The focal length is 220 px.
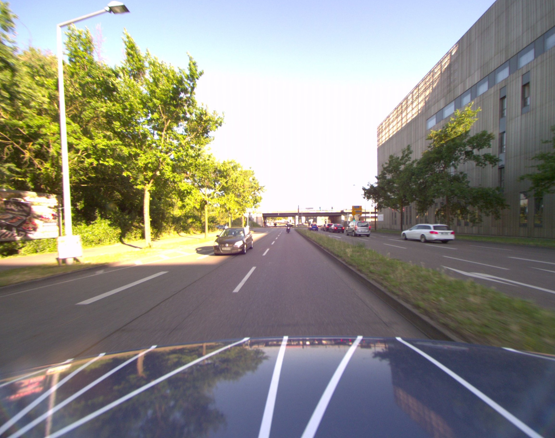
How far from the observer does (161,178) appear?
599 inches

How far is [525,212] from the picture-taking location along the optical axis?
860 inches

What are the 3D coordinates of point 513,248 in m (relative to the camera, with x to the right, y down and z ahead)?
(15.85, 1.97, 14.00)

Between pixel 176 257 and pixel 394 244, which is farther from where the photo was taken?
pixel 394 244

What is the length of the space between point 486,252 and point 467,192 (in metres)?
10.9

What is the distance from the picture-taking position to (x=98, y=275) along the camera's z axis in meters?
8.14

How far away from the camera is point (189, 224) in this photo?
34512 mm

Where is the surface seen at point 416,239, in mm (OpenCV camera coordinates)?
(11636, 1711, 17793)

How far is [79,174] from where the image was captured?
16379mm

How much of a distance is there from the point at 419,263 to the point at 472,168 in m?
29.0

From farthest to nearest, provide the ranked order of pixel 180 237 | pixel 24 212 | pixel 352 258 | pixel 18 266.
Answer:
pixel 180 237, pixel 24 212, pixel 18 266, pixel 352 258

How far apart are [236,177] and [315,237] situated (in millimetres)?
10970

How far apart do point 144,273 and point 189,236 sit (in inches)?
841

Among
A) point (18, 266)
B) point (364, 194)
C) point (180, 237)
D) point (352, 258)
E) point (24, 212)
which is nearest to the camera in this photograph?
point (352, 258)

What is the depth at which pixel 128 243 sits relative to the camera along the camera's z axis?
63.3 ft

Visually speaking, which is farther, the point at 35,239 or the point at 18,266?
the point at 35,239

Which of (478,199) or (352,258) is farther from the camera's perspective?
(478,199)

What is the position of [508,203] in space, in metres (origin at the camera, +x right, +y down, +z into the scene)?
(25.17, -1.62, 22.88)

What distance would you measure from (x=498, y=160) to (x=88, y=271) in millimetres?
31588

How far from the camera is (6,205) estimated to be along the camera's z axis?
1270 centimetres

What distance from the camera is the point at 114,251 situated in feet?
48.1

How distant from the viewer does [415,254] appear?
423 inches

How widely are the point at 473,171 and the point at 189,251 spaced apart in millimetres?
34903
